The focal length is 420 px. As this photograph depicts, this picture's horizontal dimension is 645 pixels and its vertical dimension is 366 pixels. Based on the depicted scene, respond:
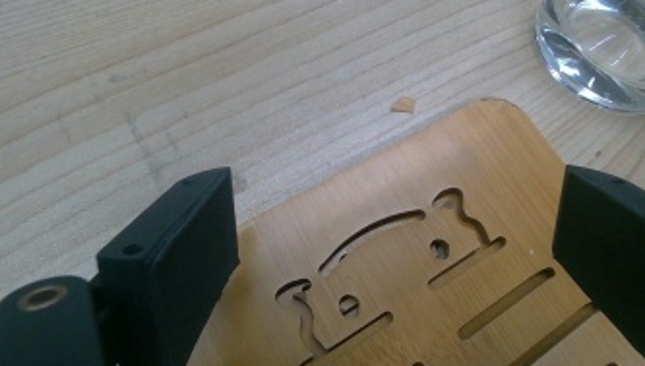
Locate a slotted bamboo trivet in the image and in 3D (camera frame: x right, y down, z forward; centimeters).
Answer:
(446,272), at (3.7, 2.6, 12.3)

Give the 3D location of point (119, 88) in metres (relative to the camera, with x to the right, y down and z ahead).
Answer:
(-0.068, -0.032, 0.145)

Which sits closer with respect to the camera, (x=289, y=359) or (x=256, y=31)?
(x=289, y=359)

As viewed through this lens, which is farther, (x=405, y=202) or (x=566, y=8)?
(x=566, y=8)

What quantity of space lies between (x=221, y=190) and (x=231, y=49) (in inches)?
3.17

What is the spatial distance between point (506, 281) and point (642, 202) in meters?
0.055

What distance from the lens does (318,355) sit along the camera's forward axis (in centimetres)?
11.4

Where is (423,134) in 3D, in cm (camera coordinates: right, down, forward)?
(3.3, -1.6, 13.7)

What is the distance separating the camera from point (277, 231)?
12.5cm

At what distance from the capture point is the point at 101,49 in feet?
0.492

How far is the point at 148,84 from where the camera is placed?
14.6cm

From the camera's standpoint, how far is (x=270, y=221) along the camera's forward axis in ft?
0.413

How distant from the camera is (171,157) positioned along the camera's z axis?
0.451ft

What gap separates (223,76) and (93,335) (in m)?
0.109

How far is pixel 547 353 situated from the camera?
11.5 cm

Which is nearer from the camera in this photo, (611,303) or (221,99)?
(611,303)

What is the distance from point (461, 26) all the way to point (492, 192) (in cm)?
7.4

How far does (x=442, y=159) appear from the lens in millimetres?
134
